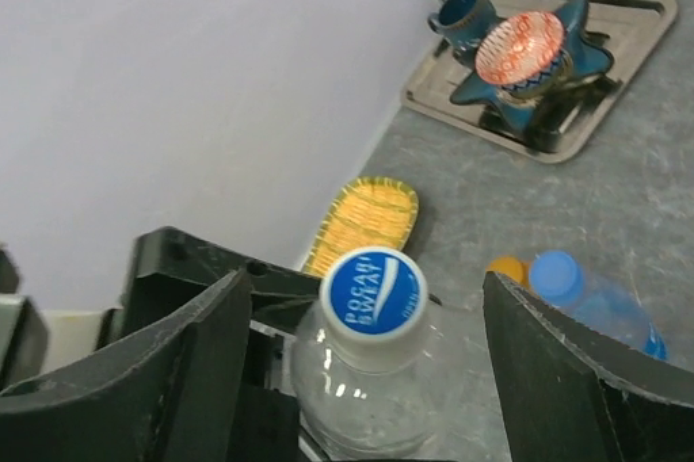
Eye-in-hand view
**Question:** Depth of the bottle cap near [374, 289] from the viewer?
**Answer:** 14.5 cm

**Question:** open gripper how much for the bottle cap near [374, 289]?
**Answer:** 2.7 cm

